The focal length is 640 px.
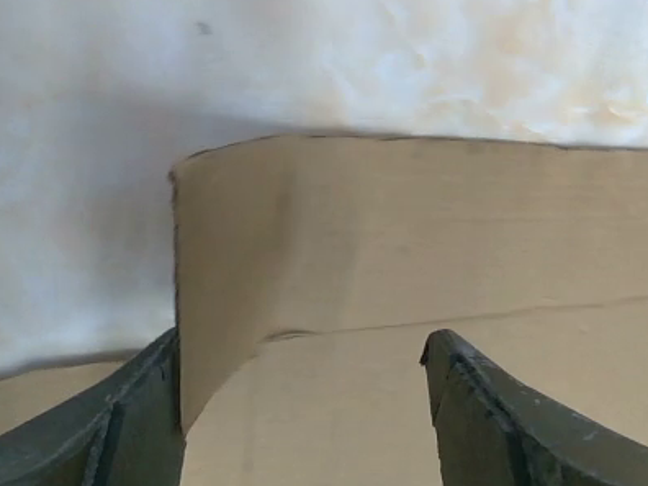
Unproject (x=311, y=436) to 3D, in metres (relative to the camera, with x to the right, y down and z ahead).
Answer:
(-0.004, 0.062, 0.202)

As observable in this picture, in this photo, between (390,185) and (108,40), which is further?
(390,185)

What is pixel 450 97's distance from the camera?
19.4cm

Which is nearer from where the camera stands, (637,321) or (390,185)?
(390,185)

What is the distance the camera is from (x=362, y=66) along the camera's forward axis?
0.178 m

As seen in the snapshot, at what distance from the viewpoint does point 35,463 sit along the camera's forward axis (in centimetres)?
7.4

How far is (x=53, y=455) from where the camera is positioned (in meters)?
0.077

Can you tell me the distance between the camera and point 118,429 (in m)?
0.092

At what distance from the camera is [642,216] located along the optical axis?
0.818 feet

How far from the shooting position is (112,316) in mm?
162

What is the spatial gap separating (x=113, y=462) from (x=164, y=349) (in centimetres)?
4.1

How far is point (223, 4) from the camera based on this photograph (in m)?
0.157

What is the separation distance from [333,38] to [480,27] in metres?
0.050

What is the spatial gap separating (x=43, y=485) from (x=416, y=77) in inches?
5.98

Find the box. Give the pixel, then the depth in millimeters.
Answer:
[470,231], 212 millimeters

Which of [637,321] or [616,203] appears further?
[637,321]

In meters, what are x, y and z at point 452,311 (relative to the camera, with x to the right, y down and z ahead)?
(0.043, 0.023, 0.217)

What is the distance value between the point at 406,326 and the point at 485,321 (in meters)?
0.033
